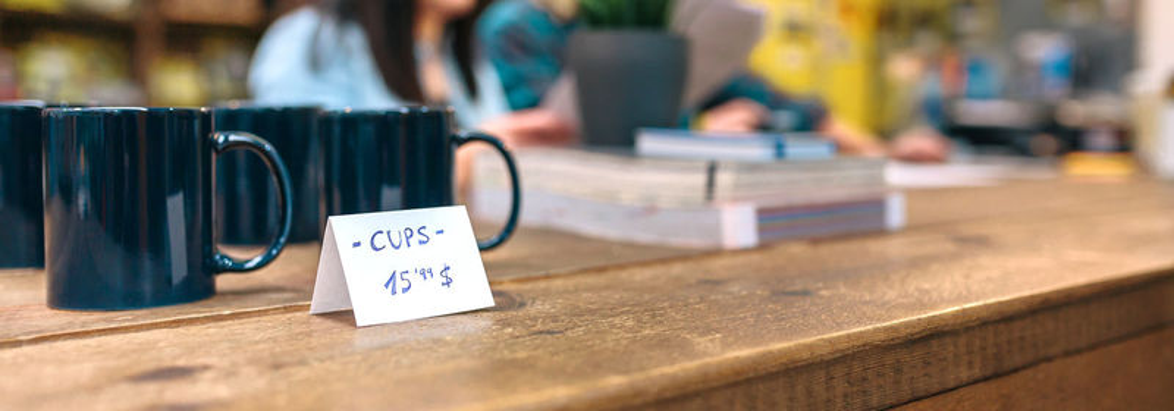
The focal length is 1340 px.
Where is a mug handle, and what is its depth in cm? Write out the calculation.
Pixel: (282, 197)
Opposite edges: (254, 135), (261, 266)
Apparent size = sqrt((261 - 254)^2 + (266 - 135)^2) = 131 px
Actual size: about 7.0 cm
Depth = focal length * actual size / apparent size = 1340 * 7.0 / 131 = 71.6 cm
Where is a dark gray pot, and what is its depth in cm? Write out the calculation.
Pixel: (627, 82)
Opposite edges: (581, 121), (681, 37)
Apparent size = sqrt((681 - 581)^2 + (121 - 37)^2) = 131 px
Actual size: about 11.5 cm
Depth = focal length * actual size / apparent size = 1340 * 11.5 / 131 = 117.6 cm
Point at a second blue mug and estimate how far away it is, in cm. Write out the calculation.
Pixel: (141, 207)
Opposite edges: (47, 231), (285, 169)
Apparent size = sqrt((285 - 47)^2 + (231 - 169)^2) = 246 px
Actual size: about 12.4 cm
Depth = focal length * actual size / apparent size = 1340 * 12.4 / 246 = 67.5 cm
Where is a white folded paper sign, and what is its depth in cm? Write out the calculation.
Pixel: (401, 266)
Opposite edges: (319, 270), (480, 262)
Apparent size = sqrt((480 - 319)^2 + (270 - 262)^2) = 161 px
Actual size: about 8.3 cm
Depth = focal length * actual size / apparent size = 1340 * 8.3 / 161 = 69.1 cm
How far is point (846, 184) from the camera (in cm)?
103.9
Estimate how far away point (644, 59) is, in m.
1.162
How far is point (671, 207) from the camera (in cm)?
98.0
